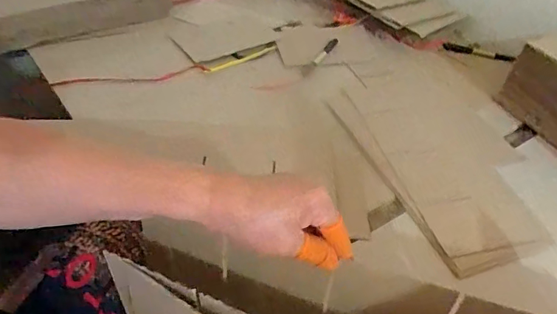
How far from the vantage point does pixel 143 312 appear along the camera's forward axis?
0.39 m

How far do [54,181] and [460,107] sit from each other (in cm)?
65.4

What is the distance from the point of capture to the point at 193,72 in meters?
0.77

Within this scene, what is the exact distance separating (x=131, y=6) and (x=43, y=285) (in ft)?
1.71

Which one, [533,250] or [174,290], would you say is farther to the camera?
[533,250]

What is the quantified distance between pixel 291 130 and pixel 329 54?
0.20 m

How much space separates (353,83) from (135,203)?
0.54 m

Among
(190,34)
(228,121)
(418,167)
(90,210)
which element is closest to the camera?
(90,210)

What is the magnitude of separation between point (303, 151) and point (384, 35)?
0.33m

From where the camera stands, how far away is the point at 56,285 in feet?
1.44

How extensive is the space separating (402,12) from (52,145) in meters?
0.73

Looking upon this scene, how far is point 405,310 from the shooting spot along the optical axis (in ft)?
1.22

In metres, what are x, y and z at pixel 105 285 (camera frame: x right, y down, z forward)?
(-0.171, 0.126, 0.449)

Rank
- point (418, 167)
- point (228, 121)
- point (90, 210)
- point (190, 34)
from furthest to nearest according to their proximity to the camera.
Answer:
1. point (190, 34)
2. point (228, 121)
3. point (418, 167)
4. point (90, 210)

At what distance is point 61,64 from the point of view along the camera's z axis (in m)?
0.78

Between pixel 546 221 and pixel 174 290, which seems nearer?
pixel 174 290

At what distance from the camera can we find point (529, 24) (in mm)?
838

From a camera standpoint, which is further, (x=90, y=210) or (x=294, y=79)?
(x=294, y=79)

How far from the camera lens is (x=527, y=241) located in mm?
565

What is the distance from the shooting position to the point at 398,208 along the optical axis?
0.60 meters

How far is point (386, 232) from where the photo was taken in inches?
22.43

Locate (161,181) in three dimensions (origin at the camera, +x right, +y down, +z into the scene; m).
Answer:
(-0.083, 0.017, 0.321)

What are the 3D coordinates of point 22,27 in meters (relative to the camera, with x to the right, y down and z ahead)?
(-0.405, -0.205, 0.718)
